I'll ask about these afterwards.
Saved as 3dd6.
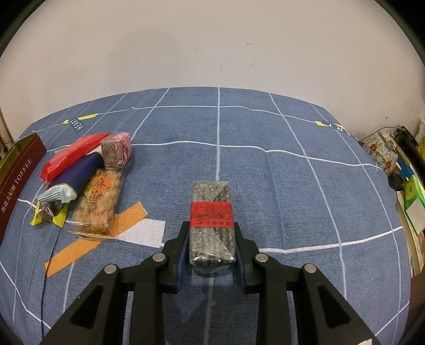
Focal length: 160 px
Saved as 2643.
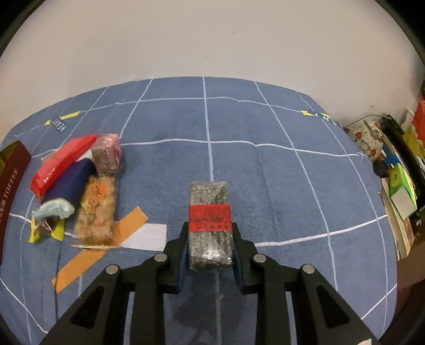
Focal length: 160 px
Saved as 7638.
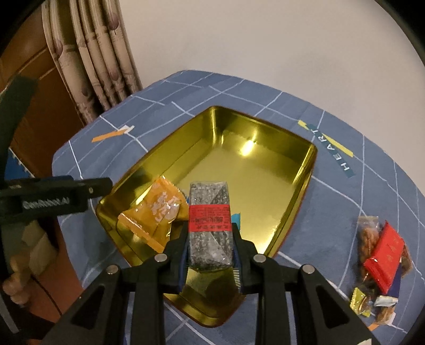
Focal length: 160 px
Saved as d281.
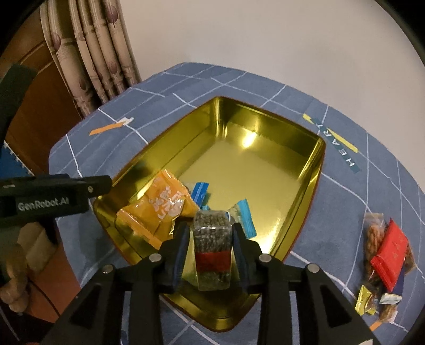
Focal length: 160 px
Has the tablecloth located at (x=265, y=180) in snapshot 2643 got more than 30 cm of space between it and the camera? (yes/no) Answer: no
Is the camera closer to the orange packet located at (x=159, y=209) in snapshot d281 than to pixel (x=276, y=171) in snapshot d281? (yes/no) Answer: yes
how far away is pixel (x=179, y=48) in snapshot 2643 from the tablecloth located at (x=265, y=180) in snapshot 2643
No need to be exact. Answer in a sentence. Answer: A string stretched from the tablecloth located at (x=265, y=180) in snapshot 2643 to pixel (x=179, y=48) in snapshot 2643 would measure 35 cm.
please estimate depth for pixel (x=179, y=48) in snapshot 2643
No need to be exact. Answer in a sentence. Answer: Along the camera's viewing axis, pixel (x=179, y=48) in snapshot 2643 is 27 cm out.
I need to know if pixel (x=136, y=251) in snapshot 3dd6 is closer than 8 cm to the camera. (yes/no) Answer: no
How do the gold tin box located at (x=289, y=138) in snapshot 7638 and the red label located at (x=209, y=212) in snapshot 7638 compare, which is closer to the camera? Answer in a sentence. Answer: When the gold tin box located at (x=289, y=138) in snapshot 7638 and the red label located at (x=209, y=212) in snapshot 7638 are compared by distance to the camera, the closer is the red label.
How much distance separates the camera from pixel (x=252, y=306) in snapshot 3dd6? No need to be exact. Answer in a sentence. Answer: Pixel (x=252, y=306) in snapshot 3dd6 appears at a camera distance of 9 cm.
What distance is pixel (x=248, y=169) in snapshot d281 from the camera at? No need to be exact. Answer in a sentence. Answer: The distance from the camera to pixel (x=248, y=169) in snapshot d281 comes out to 21 cm.
